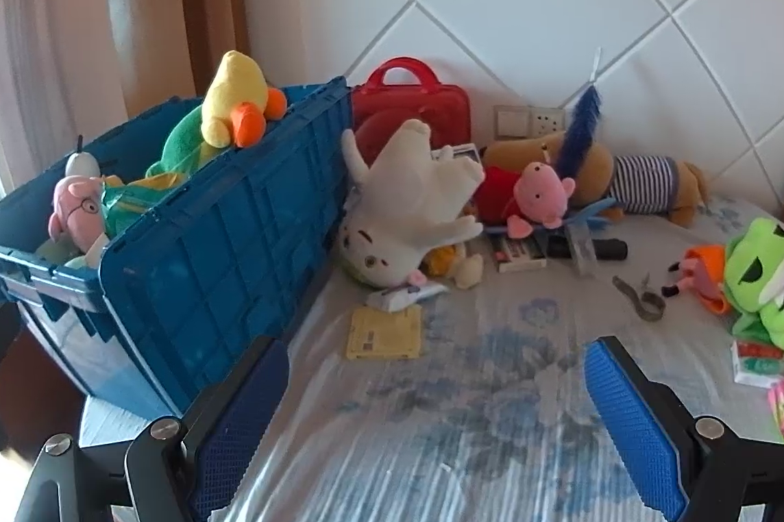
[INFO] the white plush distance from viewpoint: 60.6 centimetres.
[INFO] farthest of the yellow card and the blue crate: The yellow card.
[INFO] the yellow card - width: 10.3 centimetres.
